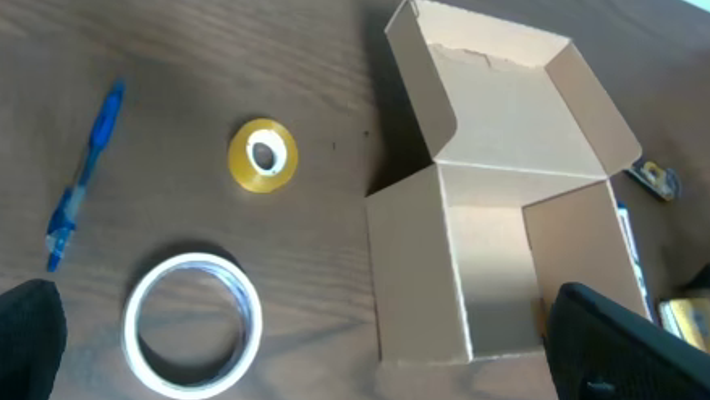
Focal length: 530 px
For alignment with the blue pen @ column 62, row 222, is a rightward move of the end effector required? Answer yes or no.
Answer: No.
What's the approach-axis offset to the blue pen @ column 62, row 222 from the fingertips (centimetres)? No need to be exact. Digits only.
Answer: 21
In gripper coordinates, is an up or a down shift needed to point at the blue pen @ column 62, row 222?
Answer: down
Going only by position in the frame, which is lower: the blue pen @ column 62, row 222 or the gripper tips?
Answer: The gripper tips.
